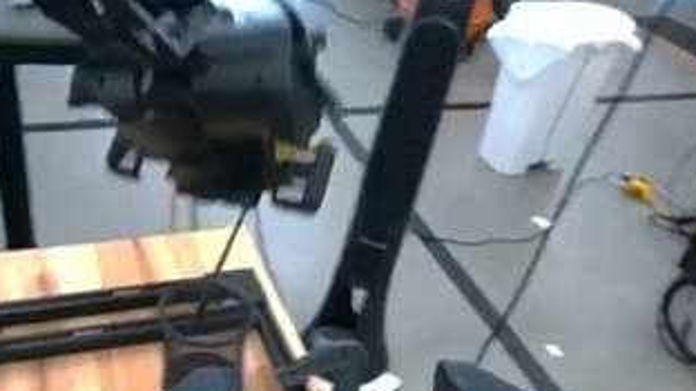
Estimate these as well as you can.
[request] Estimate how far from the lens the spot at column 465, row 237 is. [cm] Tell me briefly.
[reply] The camera is separated from the spot at column 465, row 237 by 257.9 cm.
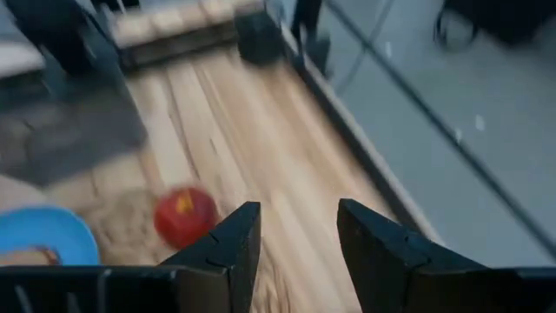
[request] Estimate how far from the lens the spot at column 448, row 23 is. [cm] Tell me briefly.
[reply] The camera is separated from the spot at column 448, row 23 by 199.6 cm.
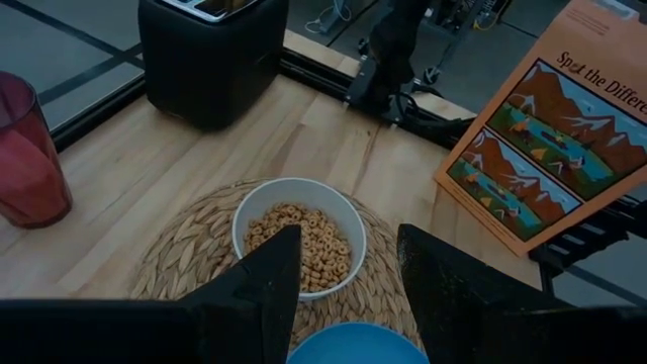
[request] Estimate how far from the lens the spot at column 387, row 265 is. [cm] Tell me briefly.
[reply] The camera is separated from the spot at column 387, row 265 by 45.7 cm.
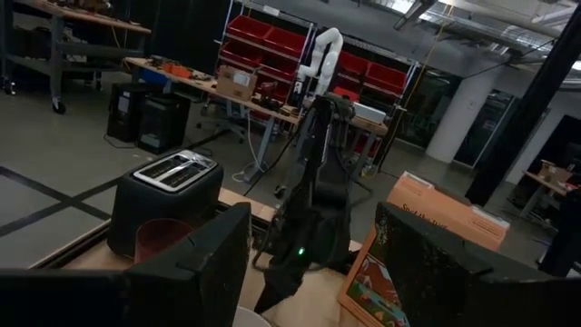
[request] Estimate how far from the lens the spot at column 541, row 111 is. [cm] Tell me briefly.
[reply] The camera is separated from the spot at column 541, row 111 by 57.8 cm.
